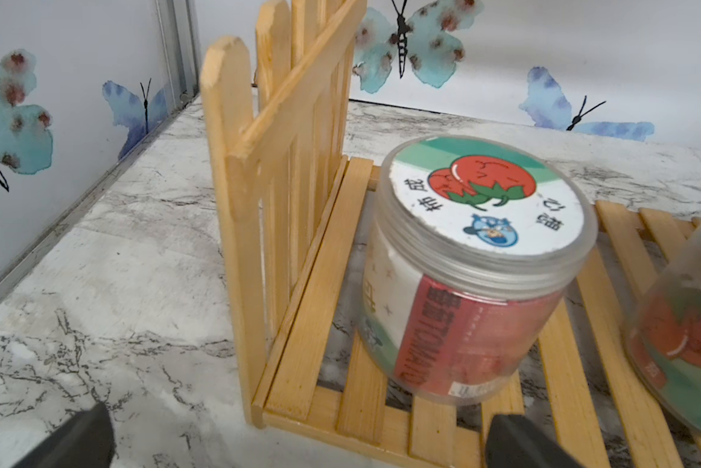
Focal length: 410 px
what sideways move puts the gripper in line with the jar at (482, 233)? No need to be exact. Write numbers in words.

right seven centimetres

To have my jaws aim straight at the jar at (482, 233), which way in my camera view: up or down?

up

how far away is the jar at (482, 233) from the camera in this shot
No need to be exact. Write numbers in words.

fourteen centimetres

